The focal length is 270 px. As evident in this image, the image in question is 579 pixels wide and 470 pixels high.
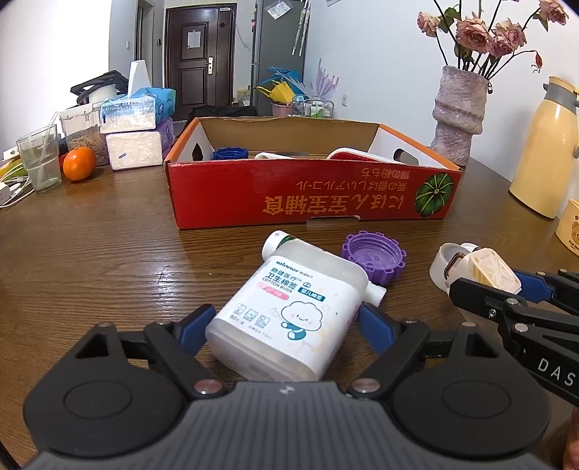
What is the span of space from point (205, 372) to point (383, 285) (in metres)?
0.177

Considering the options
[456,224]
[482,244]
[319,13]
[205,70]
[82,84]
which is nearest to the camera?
[482,244]

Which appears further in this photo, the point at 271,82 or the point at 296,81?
the point at 271,82

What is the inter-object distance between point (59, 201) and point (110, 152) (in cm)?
11.9

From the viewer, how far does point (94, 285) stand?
7.25 inches

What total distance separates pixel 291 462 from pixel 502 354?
7.4cm

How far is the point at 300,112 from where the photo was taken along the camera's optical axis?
1.939m

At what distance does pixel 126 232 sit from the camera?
248 millimetres

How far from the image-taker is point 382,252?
0.218 meters

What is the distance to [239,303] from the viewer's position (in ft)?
0.410

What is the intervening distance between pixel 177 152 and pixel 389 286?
0.231 m

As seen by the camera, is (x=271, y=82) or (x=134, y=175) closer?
(x=134, y=175)

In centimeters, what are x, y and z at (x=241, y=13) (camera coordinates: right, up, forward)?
(-75.6, 367.8, 316.7)

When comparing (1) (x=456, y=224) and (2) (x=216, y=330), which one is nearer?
(2) (x=216, y=330)

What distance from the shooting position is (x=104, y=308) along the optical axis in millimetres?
168

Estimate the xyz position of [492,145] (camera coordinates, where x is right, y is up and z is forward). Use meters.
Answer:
(0.659, 0.309, 0.646)

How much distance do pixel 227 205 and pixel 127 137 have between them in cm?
26.3

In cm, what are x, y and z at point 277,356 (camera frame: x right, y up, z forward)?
(-0.4, -4.9, 10.7)

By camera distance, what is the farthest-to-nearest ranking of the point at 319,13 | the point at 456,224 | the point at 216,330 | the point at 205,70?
the point at 205,70 > the point at 319,13 > the point at 456,224 > the point at 216,330

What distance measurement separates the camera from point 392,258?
0.211m

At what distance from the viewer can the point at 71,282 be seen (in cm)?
18.2

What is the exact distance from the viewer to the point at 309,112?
186.1 cm

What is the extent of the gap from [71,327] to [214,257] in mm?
137
